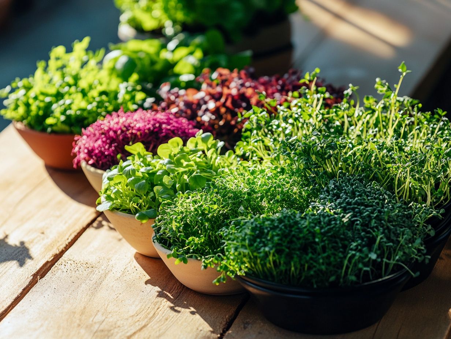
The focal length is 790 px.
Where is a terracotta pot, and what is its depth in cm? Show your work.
Pixel: (198, 275)
Edge pixels: (153, 244), (241, 292)
Apparent size = sqrt((241 - 153)^2 + (292 - 244)^2) = 100 px
Real size: about 9.0 cm
Depth = focal length * real size / apparent size = 790 * 9.0 / 100 = 71.1 cm
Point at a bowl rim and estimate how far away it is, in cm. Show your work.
Pixel: (323, 290)
Edge pixels: (239, 280), (407, 279)
Apparent size = sqrt((407 - 239)^2 + (280 - 279)^2) = 168 px
Real size: about 13.1 cm
Depth = focal length * real size / apparent size = 790 * 13.1 / 168 = 61.6 cm
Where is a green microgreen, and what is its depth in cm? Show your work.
Pixel: (161, 174)
Edge pixels: (97, 201), (231, 151)
Apparent size = sqrt((231 - 97)^2 + (201 - 151)^2) = 143 px
Real size: about 13.4 cm
Depth = focal length * real size / apparent size = 790 * 13.4 / 143 = 74.0 cm
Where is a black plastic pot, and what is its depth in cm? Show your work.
Pixel: (326, 304)
Edge pixels: (261, 306), (394, 299)
Apparent size = sqrt((394 - 261)^2 + (306 - 299)^2) = 133 px
Real size: about 10.6 cm
Depth = focal length * real size / apparent size = 790 * 10.6 / 133 = 63.0 cm
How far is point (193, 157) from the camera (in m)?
0.756
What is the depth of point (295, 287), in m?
0.619
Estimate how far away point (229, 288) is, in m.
0.708
